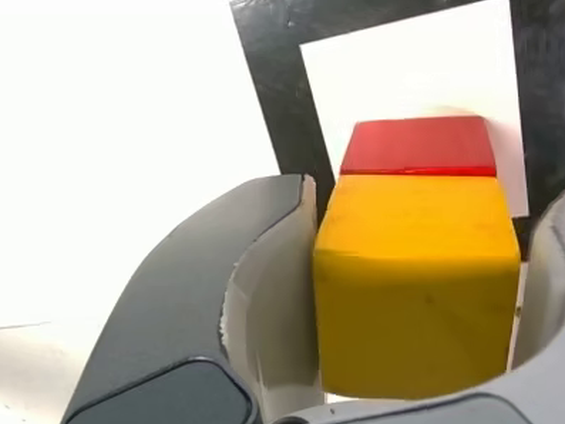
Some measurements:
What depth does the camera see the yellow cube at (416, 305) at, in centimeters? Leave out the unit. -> 10.6
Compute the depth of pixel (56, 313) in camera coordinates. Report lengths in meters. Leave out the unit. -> 0.252
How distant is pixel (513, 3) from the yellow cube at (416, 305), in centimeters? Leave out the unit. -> 9.7
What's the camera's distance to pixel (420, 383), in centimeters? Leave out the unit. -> 11.4
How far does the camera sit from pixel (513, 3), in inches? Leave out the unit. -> 6.0
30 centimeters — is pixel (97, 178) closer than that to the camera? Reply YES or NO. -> YES
